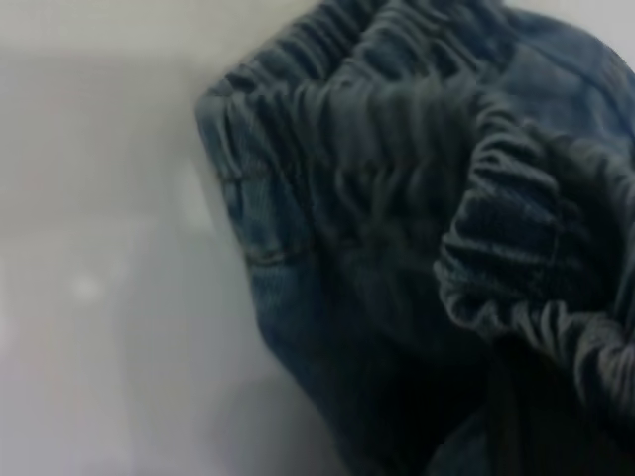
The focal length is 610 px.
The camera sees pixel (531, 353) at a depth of 115 mm.
